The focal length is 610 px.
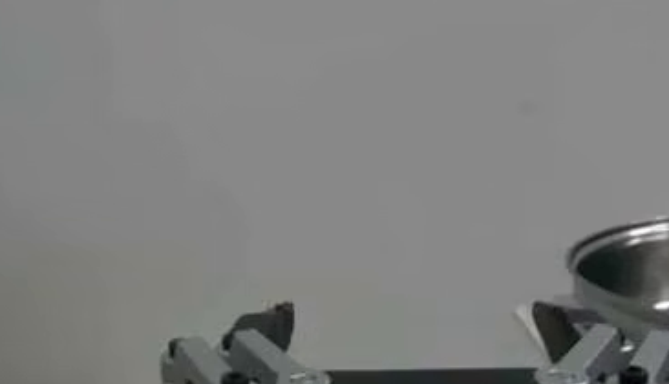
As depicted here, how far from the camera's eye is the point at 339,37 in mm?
614

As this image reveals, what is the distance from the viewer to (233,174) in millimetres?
640

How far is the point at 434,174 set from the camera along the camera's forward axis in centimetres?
63.4

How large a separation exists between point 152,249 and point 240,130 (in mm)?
158

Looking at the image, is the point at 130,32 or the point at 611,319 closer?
the point at 611,319

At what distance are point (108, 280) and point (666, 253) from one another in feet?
1.781

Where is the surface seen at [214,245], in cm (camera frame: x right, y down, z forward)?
(-12.6, 5.7, 65.3)

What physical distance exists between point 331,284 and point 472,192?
0.180m

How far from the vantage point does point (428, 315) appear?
65.9cm

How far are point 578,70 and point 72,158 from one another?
534mm

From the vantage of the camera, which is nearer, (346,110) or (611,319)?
(611,319)

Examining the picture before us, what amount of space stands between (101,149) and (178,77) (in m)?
0.109

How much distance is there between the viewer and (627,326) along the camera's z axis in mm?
310

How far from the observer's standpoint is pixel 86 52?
24.54 inches

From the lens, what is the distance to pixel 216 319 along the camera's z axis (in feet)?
2.182

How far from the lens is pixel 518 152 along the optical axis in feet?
2.058

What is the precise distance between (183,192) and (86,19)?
19.8 cm

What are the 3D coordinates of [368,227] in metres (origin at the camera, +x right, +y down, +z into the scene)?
(0.037, 0.038, 0.645)

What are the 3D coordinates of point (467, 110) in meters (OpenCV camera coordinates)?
(0.139, -0.085, 0.622)

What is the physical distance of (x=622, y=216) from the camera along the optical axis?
2.084ft
